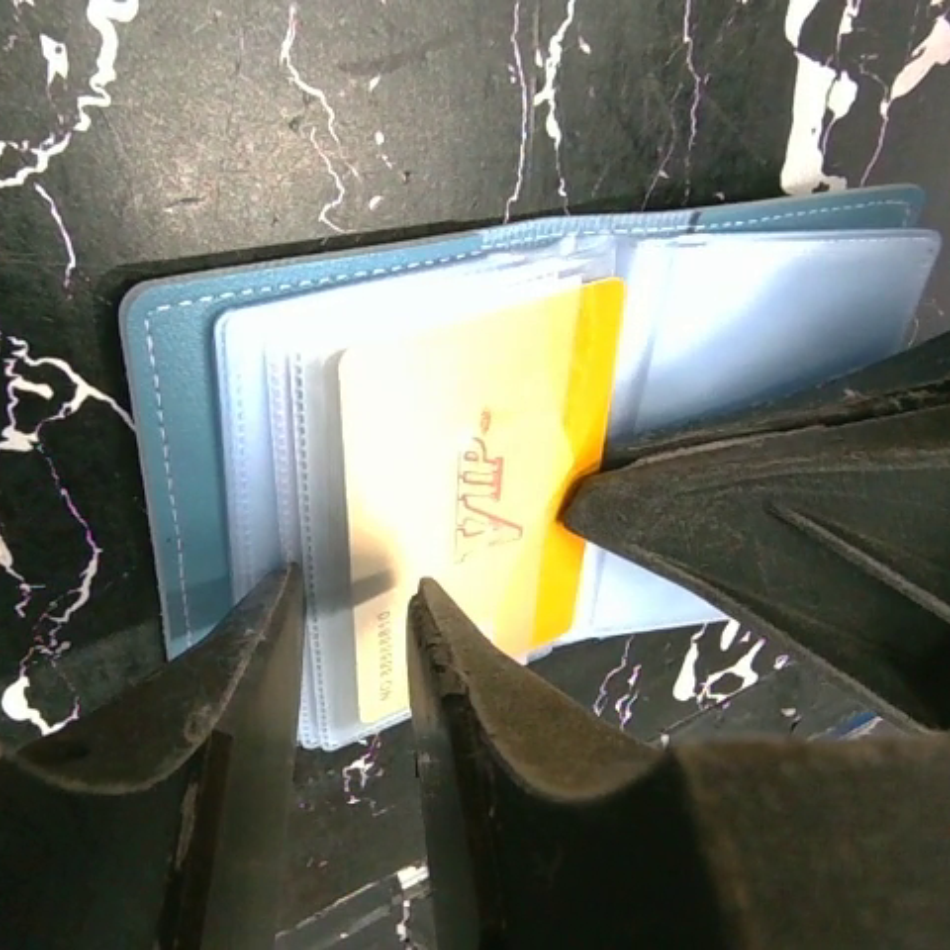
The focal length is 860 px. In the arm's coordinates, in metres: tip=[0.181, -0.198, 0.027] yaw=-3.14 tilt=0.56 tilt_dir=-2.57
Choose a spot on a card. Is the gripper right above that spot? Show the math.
Card: pixel (474, 396)
Where the gripper would land: (341, 575)
Error right in the picture ≈ 0.026 m
Error up in the picture ≈ 0.029 m
Picture right, in the arm's axes = (cos(yaw), sin(yaw)) = (cos(-3.14), sin(-3.14)) = (-1.000, -0.002)
Picture up, in the arm's axes = (-sin(yaw), cos(yaw)) = (0.002, -1.000)
Move = error right × picture right + error up × picture up = 0.026 × (-1.000, -0.002) + 0.029 × (0.002, -1.000) = (-0.026, -0.029) m
New position = tip + move = (0.181, -0.198) + (-0.026, -0.029) = (0.155, -0.227) m
Length of the move = √((-0.026)² + (-0.029)²) = 0.039 m
Lined up (within 0.02 m)? 0.039 ≥ 0.02, so no
